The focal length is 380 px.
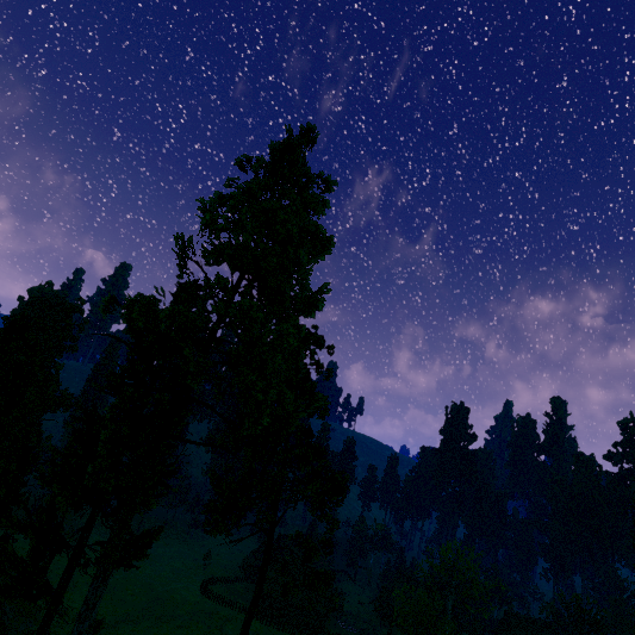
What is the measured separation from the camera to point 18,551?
2361 inches

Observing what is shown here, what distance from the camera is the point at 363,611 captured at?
7684 centimetres

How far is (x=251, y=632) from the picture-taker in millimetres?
51160

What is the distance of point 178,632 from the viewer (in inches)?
1884

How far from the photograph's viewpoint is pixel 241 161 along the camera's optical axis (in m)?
31.4

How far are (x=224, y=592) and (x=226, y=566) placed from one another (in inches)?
510

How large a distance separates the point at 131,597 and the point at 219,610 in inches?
503

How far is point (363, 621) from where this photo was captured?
73.2 m

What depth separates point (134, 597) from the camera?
55.4 meters

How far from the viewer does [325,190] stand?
3045 cm

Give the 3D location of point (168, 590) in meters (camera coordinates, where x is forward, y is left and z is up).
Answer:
(58.09, 22.02, -39.74)

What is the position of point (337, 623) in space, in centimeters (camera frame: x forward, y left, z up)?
(6974, -377, -5400)

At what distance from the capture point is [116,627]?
45.9 m

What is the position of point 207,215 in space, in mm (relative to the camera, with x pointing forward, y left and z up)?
(20805, 5951, 5886)
